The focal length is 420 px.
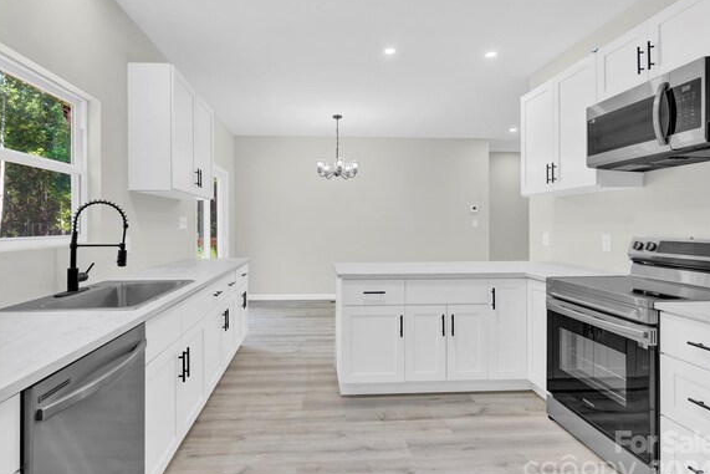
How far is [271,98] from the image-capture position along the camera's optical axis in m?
4.93

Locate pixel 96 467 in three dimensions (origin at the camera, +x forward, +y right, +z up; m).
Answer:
(1.26, -0.80, -0.71)

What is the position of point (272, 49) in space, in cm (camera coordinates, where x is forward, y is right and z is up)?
(356, -70, 161)

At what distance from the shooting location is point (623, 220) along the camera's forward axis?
9.61ft

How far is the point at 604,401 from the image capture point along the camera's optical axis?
210 centimetres

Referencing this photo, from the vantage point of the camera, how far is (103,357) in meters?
1.30

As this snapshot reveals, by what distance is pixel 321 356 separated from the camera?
12.8 feet

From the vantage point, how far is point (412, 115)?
18.8ft

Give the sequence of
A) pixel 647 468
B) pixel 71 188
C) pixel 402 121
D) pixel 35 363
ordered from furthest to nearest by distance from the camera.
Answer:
pixel 402 121
pixel 71 188
pixel 647 468
pixel 35 363

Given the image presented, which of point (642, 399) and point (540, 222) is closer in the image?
point (642, 399)

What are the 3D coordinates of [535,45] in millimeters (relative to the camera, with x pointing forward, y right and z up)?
(3562, 1520, 1615)

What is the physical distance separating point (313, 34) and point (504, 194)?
5953mm

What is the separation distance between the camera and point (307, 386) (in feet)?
10.4

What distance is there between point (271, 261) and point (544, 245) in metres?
4.35

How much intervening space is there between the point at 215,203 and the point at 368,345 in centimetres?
420

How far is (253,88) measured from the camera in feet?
15.0

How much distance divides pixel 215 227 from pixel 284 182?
4.55 ft

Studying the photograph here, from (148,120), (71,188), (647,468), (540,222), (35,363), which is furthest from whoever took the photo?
(540,222)

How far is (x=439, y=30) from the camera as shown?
3275mm

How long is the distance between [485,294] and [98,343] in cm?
243

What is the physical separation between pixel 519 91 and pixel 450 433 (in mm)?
3872

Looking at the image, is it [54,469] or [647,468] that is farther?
[647,468]

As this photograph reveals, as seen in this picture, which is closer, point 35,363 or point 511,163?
point 35,363
